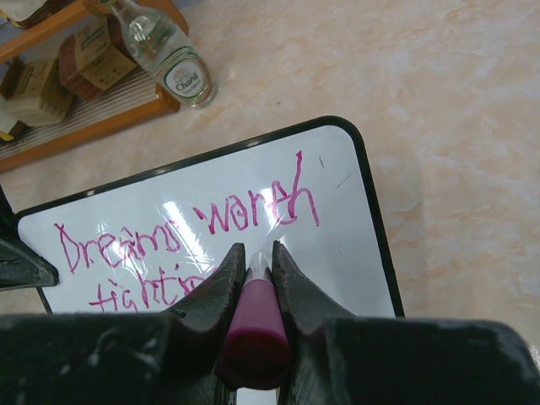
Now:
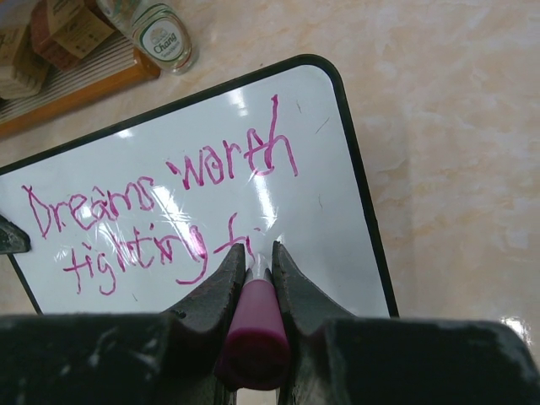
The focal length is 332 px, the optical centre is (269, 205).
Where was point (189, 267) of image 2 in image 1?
hidden
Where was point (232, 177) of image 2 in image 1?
[256, 225]
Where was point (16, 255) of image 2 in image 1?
[44, 288]
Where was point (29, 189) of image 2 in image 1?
[60, 227]
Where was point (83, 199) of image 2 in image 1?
[112, 238]
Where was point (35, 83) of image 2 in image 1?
[60, 112]
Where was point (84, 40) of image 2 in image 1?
[108, 74]
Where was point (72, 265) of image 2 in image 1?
[98, 299]
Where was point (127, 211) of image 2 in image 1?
[154, 251]
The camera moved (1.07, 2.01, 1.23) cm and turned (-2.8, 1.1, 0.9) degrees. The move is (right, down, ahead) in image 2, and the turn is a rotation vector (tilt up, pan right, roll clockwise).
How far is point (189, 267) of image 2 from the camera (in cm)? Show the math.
Match in image 1: hidden, so can't triangulate
Depth ~ 23.8 cm
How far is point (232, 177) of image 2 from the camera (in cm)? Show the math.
Match in image 1: (256, 225)
Lens distortion: small
Corrected for the turn = (256, 225) rotated by (2.8, -1.1, -0.9) degrees = (250, 209)
Parallax in y = 209 - 177 = 32 px
Pixels from centre = 209 - 205 = 4 px
Depth = (focal length * move down - pixels from centre * move ahead) / parallax = (332 * 2.01 - 4 * 1.23) / 32 = (667.32 - 4.92) / 32 = 662.4 / 32 = 20.7 cm
